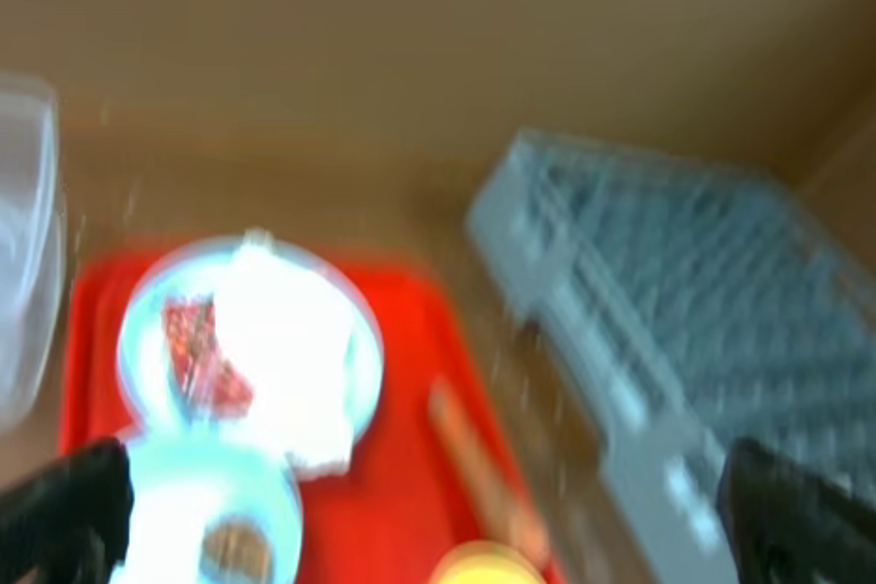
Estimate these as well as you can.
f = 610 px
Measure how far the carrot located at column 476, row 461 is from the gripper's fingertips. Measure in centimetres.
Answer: About 36.3 cm.
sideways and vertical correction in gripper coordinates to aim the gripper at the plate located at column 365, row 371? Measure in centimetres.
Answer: Left by 4.9 cm and down by 21.6 cm.
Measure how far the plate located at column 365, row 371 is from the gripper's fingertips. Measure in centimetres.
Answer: About 38.3 cm.
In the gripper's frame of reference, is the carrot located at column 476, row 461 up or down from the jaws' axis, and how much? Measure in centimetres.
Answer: Down by 25.4 cm.
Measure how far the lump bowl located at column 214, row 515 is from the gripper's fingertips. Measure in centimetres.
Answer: About 30.4 cm.
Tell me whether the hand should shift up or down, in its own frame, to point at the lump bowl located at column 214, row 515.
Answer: Down.
